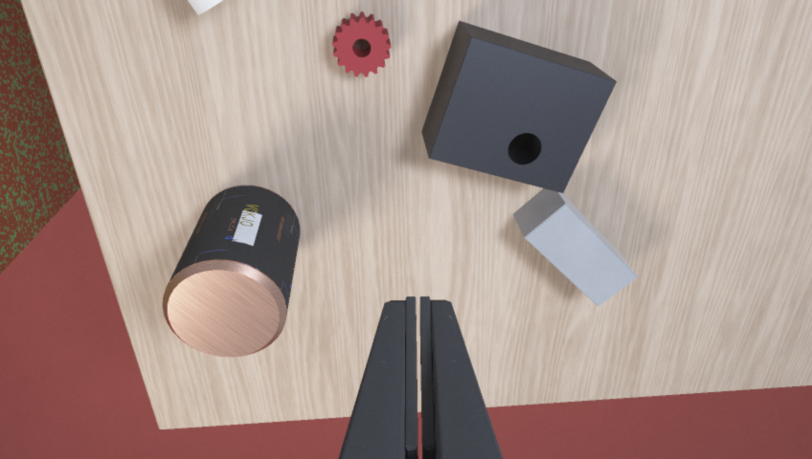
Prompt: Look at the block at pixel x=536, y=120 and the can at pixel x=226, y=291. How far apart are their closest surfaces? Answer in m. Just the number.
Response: 0.11

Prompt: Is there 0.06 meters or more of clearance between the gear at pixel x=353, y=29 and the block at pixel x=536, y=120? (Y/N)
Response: N

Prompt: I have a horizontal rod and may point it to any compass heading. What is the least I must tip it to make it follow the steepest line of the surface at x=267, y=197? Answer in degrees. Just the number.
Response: 90

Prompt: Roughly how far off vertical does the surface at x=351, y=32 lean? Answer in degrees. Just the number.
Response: 90

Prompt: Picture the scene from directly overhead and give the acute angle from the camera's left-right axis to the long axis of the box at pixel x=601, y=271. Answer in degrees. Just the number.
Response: 45

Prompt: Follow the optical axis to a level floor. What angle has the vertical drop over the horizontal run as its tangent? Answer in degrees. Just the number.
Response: 60

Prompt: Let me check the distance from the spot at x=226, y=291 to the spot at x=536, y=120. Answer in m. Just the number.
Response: 0.22

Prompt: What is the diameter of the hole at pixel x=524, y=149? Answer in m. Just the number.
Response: 0.02

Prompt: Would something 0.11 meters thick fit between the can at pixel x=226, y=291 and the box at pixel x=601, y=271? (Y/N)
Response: Y

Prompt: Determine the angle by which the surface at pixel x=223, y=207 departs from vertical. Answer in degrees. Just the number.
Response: 0

